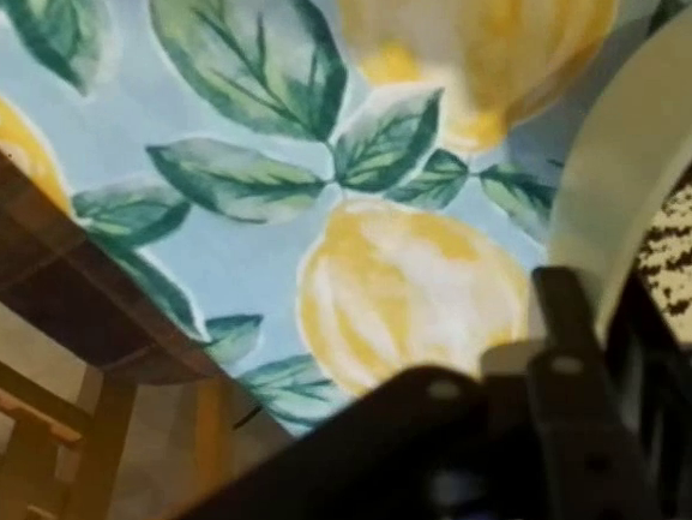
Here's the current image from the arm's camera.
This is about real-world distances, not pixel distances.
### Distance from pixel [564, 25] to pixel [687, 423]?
13.1 cm

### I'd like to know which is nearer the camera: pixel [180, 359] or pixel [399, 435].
Pixel [399, 435]

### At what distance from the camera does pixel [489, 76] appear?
22.4 cm

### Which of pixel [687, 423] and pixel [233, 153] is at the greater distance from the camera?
Pixel [233, 153]

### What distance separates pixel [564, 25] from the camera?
21.6 cm

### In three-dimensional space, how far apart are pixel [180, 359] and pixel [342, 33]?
49.5 cm

